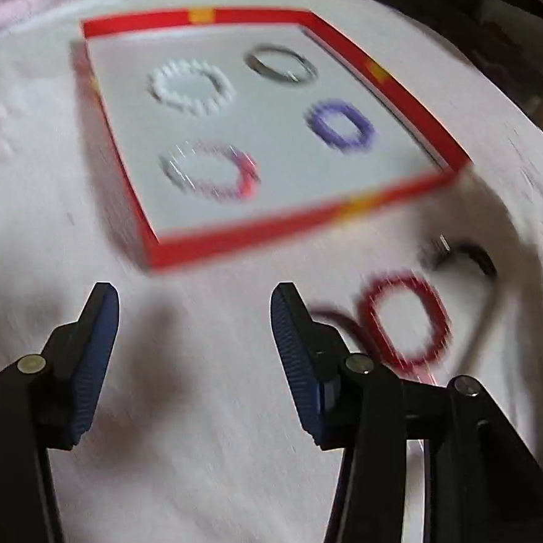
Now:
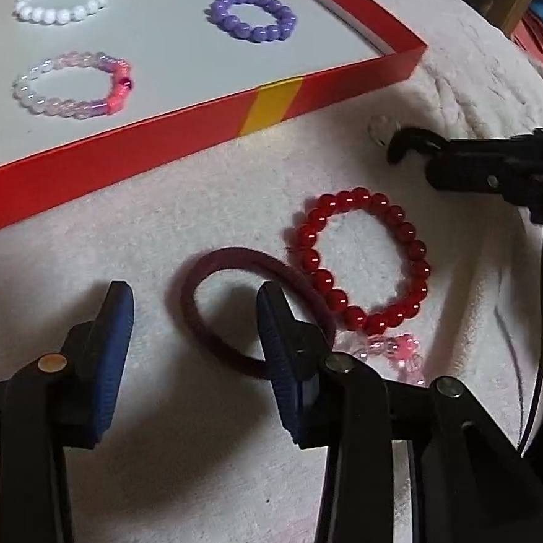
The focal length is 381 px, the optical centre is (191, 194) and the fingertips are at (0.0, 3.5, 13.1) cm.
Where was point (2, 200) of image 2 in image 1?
[175, 258]
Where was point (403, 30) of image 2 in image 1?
[457, 148]
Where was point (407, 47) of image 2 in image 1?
[458, 162]
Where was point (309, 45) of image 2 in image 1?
[385, 158]
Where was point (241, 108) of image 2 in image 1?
[334, 208]
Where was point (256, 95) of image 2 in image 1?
[346, 201]
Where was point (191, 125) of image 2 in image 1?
[301, 219]
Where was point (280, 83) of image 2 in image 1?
[364, 193]
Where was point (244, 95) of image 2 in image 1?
[338, 199]
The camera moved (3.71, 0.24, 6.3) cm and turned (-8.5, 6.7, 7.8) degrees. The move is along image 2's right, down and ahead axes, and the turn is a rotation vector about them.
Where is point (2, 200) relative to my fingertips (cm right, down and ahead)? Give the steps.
Match in image 1: (175, 258)
Lens distortion: too large to triangulate
Depth ~ 12.0 cm
Right of the camera ~ -6.5 cm
Down from the camera ~ 0.2 cm
From the fingertips = (right, down, depth) - fingertips = (-6.5, 0.2, 12.0) - (0.0, 3.5, 13.1) = (-6.5, -3.3, -1.1) cm
Is that point where the fingertips would close? no
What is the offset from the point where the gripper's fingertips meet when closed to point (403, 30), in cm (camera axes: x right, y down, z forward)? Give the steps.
Match in image 1: (457, 148)
Lens distortion: too large to triangulate
Depth ~ 20.9 cm
Right of the camera ~ 14.3 cm
Down from the camera ~ -11.0 cm
From the fingertips = (right, down, depth) - fingertips = (14.3, -11.0, 20.9) - (0.0, 3.5, 13.1) = (14.3, -14.5, 7.8) cm
Is that point where the fingertips would close? no
